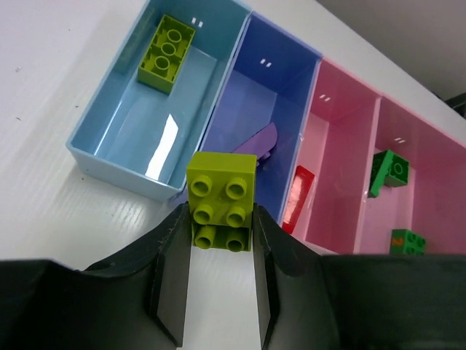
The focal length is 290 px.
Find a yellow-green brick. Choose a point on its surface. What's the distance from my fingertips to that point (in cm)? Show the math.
Where the fingertips would meet: pixel (222, 210), depth ≈ 14.9 cm
Yellow-green brick: pixel (220, 191), depth ≈ 13.3 cm
Forward = object depth − fingertip depth = 13.3 − 14.9 = -1.6 cm
Right of the fingertips ≈ 0.0 cm
Down from the fingertips ≈ -1.1 cm
Distance = √(forward² + right² + down²) = √((-1.6)² + 0.0² + (-1.1)²) = 1.9 cm
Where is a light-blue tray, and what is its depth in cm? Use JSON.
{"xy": [116, 138], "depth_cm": 24.4}
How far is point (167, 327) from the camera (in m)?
0.090
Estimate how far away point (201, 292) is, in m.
0.248
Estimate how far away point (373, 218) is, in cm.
33.6
